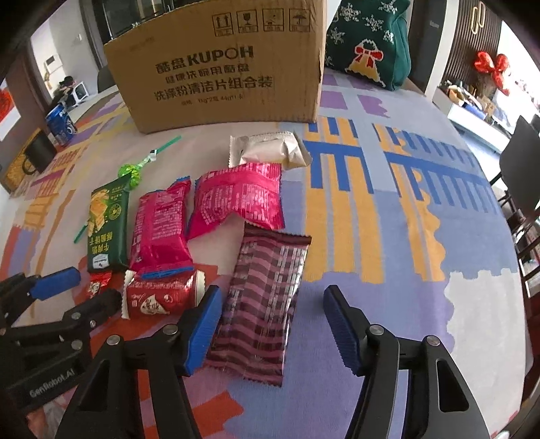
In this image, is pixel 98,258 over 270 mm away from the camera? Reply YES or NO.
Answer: NO.
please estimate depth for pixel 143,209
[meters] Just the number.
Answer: 0.143
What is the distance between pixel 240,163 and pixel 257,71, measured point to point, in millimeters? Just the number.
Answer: 98
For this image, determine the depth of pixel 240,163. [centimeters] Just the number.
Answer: 14.8
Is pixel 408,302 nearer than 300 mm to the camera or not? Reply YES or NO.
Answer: YES.
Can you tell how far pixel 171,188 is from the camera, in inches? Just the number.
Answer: 6.0
